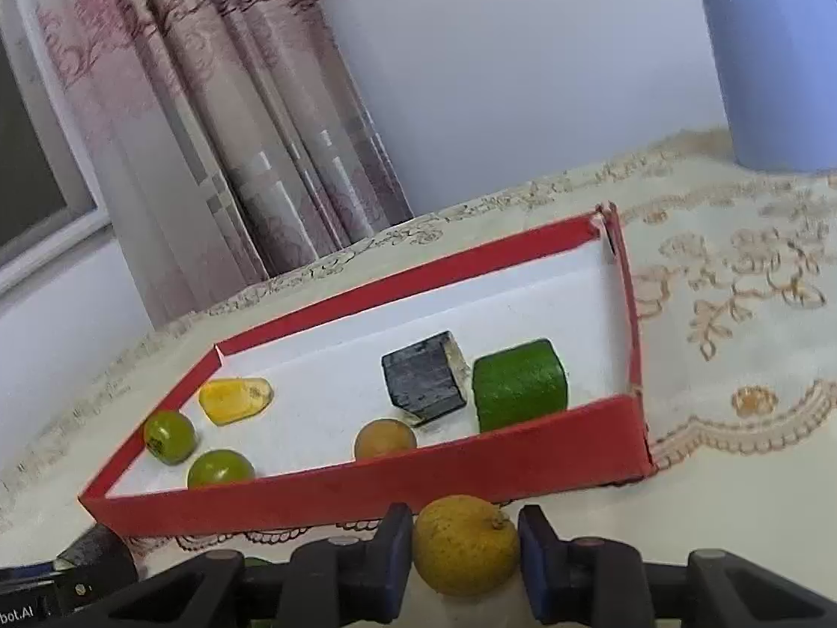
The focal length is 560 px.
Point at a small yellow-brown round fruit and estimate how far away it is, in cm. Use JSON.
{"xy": [466, 545], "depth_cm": 12.4}
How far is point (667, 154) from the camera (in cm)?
52.7
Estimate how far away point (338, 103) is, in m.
1.137
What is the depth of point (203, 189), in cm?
90.3
